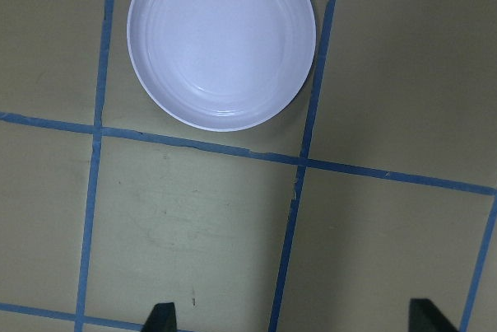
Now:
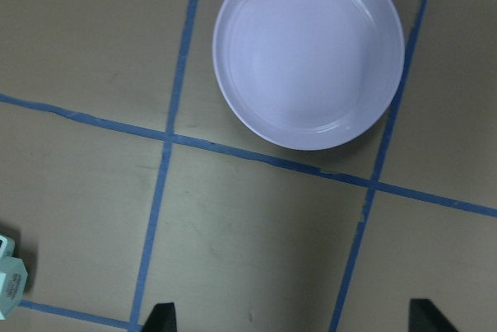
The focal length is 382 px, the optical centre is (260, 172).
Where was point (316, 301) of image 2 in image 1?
[258, 282]
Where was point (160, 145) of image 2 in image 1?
[90, 138]
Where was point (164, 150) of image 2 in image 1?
[94, 143]
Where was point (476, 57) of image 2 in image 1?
[391, 28]
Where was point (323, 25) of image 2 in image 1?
[236, 8]
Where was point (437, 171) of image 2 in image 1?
[364, 144]
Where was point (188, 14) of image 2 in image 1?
[104, 9]
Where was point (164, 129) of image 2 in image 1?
[92, 123]
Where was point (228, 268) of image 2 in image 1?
[168, 255]
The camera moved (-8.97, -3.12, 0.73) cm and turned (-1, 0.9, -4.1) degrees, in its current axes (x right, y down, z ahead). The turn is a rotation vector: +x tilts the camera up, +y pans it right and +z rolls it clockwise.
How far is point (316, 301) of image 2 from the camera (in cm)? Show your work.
Same point in image 1: (258, 282)
Lens distortion: small
Corrected for the turn = (258, 282) rotated by (1, -0.9, 4.1) degrees = (244, 274)
Disparity in x = 244 - 316 = -72 px
Pixels from centre = 244 - 260 = -16 px
Depth = (focal length × move right - pixels from centre × move ahead) / disparity = (382 × (-8.97) - (-16) × 0.73) / (-72) = (-3426.54 - (-11.68)) / (-72) = -3414.86 / (-72) = 47.4 cm
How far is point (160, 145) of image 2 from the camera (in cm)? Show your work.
Same point in image 1: (90, 138)
Lens distortion: small
Corrected for the turn = (90, 138) rotated by (1, -0.9, 4.1) degrees = (86, 119)
Disparity in x = 86 - 160 = -74 px
Pixels from centre = 86 - 260 = -174 px
Depth = (focal length × move right - pixels from centre × move ahead) / disparity = (382 × (-8.97) - (-174) × 0.73) / (-74) = (-3426.54 - (-127.02)) / (-74) = -3299.52 / (-74) = 44.6 cm
